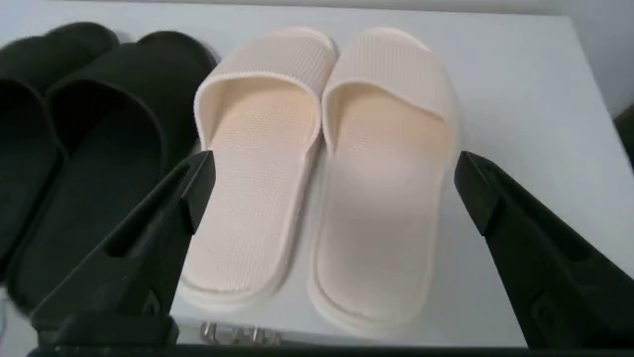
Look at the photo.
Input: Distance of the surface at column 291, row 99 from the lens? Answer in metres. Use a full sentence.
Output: The range from the camera to the surface at column 291, row 99 is 0.305 metres.
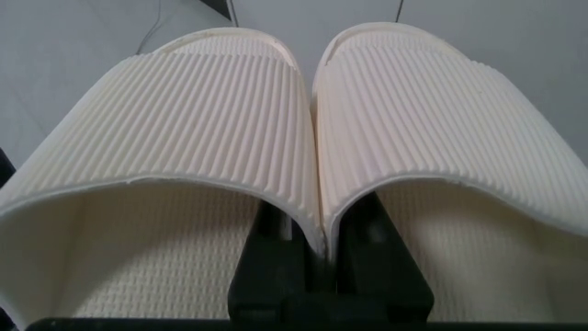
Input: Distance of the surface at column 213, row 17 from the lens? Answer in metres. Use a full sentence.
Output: The range from the camera to the surface at column 213, row 17 is 0.823 metres.
